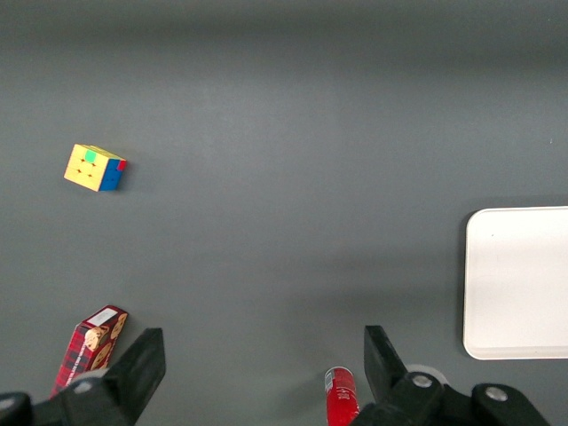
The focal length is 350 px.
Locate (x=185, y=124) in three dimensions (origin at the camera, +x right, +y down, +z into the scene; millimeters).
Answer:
(-170, -156, 575)

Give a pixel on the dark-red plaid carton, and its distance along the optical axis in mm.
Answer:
(90,345), 533 mm

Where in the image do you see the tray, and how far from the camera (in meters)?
(519, 284), 0.591 meters

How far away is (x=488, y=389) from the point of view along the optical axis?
97 millimetres

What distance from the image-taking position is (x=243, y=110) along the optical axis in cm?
57.0

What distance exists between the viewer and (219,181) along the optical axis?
1.918ft

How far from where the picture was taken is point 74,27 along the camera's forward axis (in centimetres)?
56.1

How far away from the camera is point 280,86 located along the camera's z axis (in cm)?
56.4

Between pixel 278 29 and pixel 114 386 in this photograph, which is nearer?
pixel 114 386

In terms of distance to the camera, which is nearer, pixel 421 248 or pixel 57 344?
pixel 421 248

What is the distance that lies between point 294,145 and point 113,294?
415 millimetres

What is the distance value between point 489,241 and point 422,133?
0.714 feet

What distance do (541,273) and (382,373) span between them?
0.623m

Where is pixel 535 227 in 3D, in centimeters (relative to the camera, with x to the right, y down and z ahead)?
(42.1, 1.7, 57.9)

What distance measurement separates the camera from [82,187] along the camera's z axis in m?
0.591

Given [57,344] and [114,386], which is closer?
[114,386]

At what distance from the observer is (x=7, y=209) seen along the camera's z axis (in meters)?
0.599

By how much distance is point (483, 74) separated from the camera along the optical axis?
0.554m

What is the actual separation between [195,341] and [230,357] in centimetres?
6.9
